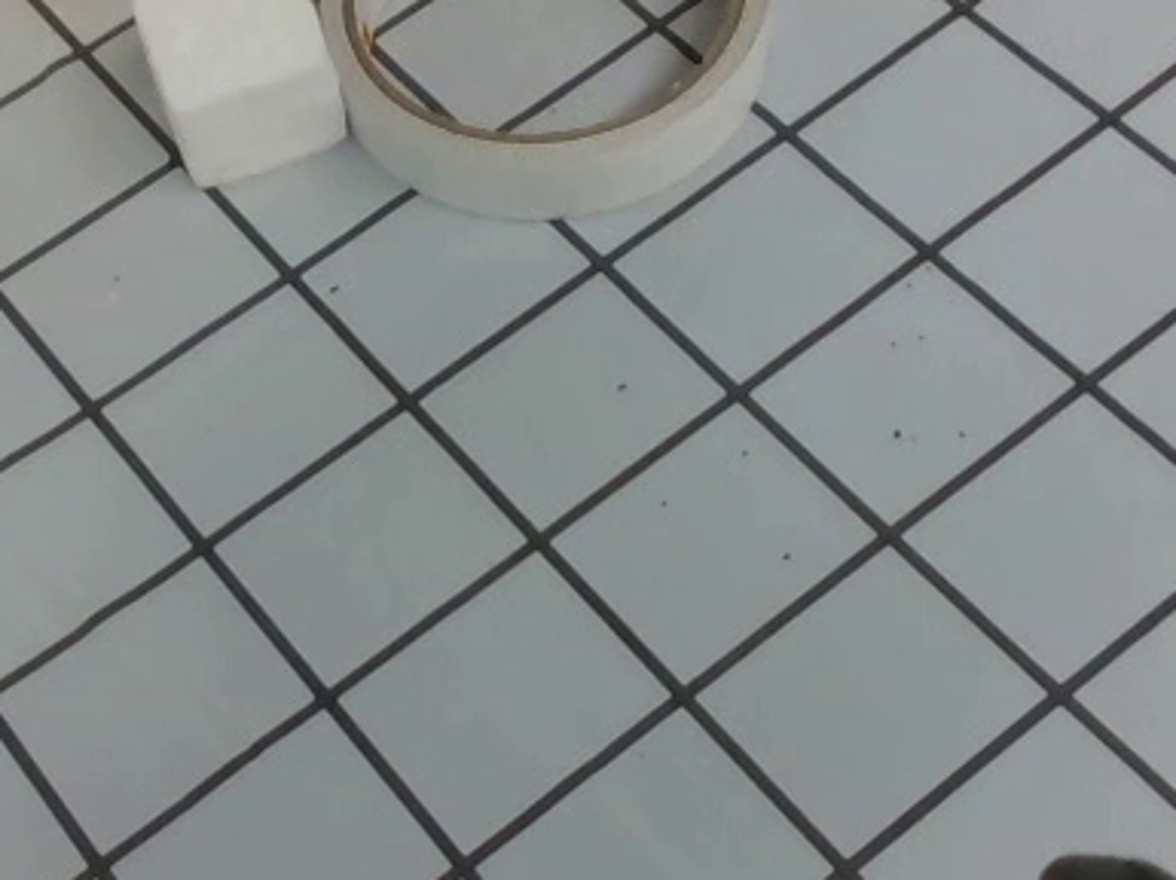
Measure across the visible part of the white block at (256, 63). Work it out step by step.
True size ≈ 3.4 cm
Opposite edges: (159, 94), (322, 43)
Size in the image = √((322 - 159)² + (94 - 43)²) = 171 px
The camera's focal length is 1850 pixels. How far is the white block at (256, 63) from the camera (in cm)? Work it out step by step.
Distance from the camera = focal length × true size / size in the image = 1850 × 3.4 / 171 = 36.8 cm
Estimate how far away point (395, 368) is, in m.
0.362
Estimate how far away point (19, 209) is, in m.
0.393
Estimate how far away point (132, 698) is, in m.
0.334
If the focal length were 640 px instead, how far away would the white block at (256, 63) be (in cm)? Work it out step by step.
Distance from the camera = focal length × true size / size in the image = 640 × 3.4 / 171 = 12.7 cm
